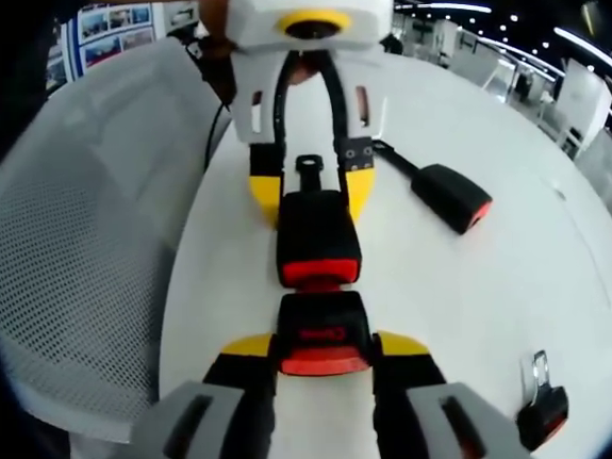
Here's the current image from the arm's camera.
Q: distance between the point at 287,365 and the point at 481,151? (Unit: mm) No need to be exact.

404 millimetres

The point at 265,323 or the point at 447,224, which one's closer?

the point at 265,323

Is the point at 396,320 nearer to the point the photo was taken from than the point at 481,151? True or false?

true

